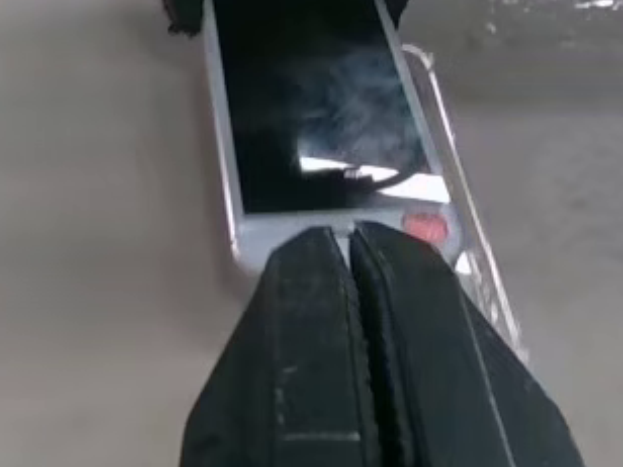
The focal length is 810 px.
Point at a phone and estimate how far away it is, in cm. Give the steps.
Location: (326, 144)
Opposite edges: (216, 122), (414, 97)
Size in pixels = √((414 − 216)² + (122 − 97)²) = 200 px
True size ≈ 5.1 cm
Depth = focal length × true size / size in pixels = 810 × 5.1 / 200 = 20.7 cm
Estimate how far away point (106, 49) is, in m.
0.237
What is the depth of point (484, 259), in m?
0.187
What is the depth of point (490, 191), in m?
0.200
